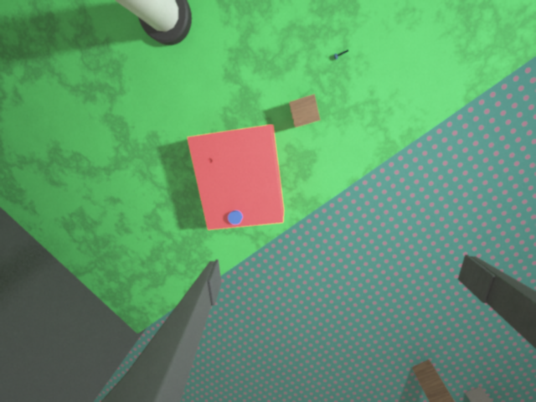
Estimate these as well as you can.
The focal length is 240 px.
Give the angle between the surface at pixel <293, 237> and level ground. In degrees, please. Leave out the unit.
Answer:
0
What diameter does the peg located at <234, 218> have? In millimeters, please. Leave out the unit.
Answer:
25
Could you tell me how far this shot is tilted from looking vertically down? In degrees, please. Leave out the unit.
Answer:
18
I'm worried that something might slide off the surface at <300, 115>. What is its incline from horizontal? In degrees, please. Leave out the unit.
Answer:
0
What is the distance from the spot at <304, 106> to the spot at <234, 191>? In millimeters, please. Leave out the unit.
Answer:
189
